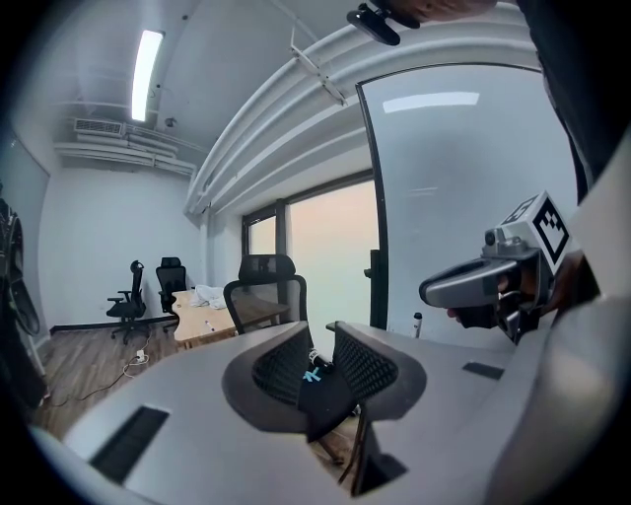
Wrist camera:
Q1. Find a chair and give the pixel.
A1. (266, 286)

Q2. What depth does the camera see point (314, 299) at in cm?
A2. 134.9 cm or so.

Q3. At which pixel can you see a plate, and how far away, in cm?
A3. I can't spot any plate.

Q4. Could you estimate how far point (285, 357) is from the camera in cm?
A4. 8.0 cm from the camera.

